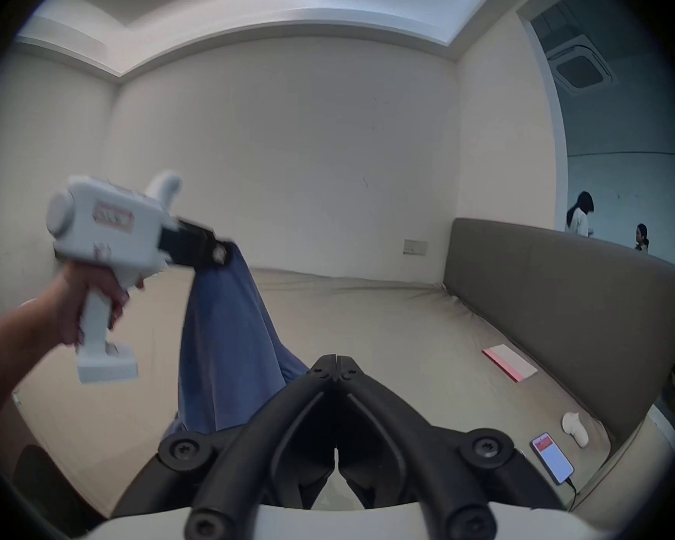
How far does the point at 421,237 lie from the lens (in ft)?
4.733

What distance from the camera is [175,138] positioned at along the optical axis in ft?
3.870

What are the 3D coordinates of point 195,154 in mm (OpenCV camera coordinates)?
(-1030, -835, 1232)

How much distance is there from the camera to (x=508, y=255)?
0.820 m

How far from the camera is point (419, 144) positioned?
1275mm

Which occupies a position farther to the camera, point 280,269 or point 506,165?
point 280,269

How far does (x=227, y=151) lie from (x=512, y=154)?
174.2cm

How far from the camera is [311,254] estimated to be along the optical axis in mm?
1451

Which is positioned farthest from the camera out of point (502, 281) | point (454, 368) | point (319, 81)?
point (319, 81)

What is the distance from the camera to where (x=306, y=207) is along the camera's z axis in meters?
1.370

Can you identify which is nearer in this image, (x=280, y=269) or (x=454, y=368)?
(x=454, y=368)

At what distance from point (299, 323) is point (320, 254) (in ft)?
2.287

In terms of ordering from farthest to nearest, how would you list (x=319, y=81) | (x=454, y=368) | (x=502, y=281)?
(x=319, y=81) → (x=502, y=281) → (x=454, y=368)

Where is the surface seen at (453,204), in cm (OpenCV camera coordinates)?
(82.9, -46.3, 138.9)

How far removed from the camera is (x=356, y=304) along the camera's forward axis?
1077 millimetres

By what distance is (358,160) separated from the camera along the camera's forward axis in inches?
51.22

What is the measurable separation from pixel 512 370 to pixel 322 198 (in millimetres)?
1344

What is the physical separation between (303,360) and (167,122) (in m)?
1.987

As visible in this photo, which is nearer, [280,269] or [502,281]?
[502,281]

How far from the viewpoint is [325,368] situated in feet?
0.317

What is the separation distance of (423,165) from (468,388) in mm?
1345

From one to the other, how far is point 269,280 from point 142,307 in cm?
73.0

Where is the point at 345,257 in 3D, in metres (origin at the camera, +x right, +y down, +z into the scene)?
(0.055, -0.081, 1.465)
